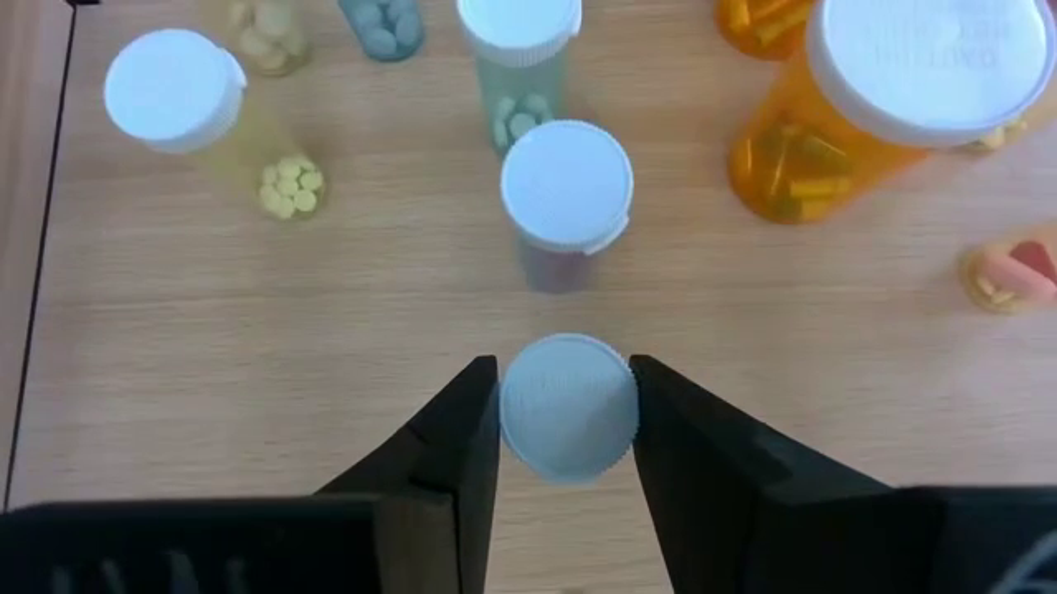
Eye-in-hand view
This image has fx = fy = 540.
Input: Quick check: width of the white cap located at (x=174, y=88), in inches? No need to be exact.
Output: I'd estimate 1 in.
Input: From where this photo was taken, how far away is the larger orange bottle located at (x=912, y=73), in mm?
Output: 103 mm from the camera.
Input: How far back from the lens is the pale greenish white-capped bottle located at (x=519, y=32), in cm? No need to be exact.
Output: Roughly 11 cm from the viewpoint.
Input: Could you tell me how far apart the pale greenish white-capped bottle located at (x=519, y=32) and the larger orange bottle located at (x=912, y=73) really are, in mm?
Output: 78 mm or so.
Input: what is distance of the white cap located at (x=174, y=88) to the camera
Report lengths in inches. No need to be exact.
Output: Depth: 4 in.
